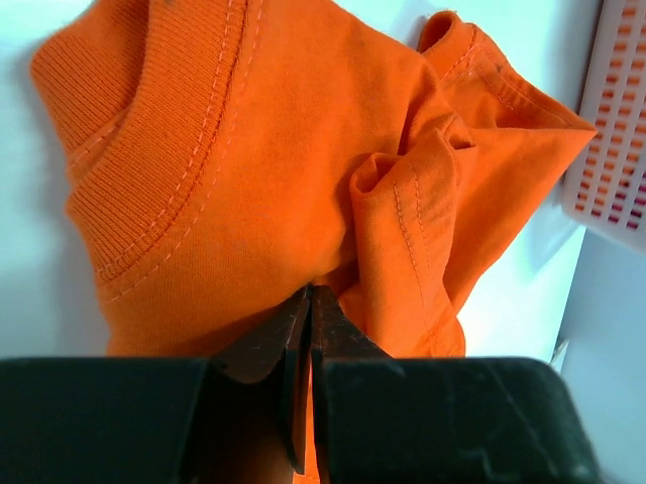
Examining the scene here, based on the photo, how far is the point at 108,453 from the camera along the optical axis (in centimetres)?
2.9

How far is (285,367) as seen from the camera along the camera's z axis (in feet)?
0.24

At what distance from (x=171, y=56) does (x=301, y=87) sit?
0.04 metres

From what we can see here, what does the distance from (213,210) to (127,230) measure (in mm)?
22

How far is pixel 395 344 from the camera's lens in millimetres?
162

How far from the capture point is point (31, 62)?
81mm

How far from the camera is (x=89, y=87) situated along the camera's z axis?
0.09m

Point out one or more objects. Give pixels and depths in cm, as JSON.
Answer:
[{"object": "ribbed collar", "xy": [151, 171], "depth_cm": 9.6}]

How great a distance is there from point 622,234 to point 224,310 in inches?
13.24

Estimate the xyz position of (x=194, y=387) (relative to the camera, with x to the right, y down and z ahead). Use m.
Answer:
(-0.011, 0.012, 0.033)

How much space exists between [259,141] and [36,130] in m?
0.05

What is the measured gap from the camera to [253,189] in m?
0.11

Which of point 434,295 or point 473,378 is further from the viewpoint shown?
point 434,295

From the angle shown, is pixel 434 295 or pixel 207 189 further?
pixel 434 295

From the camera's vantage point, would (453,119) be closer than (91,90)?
No

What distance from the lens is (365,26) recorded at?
12.8 centimetres

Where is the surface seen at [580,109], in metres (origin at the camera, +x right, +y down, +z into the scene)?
(0.203, -0.110, 0.311)

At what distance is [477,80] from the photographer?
0.590 ft
